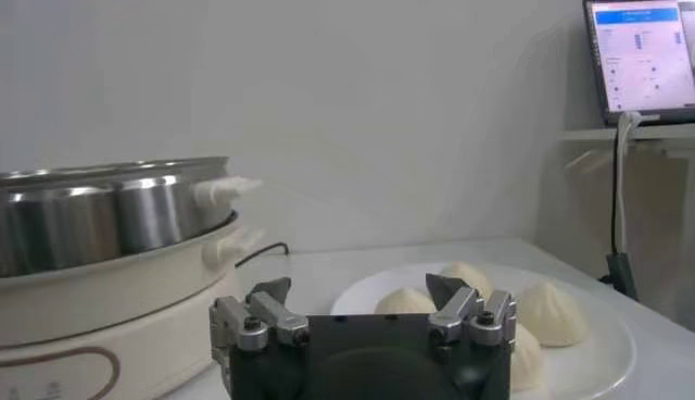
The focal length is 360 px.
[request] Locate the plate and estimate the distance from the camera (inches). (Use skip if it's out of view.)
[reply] (619, 354), 13.1 inches
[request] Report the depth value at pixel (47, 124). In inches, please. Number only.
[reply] 27.0
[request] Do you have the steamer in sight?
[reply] Yes.
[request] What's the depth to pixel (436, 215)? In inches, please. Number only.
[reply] 30.5
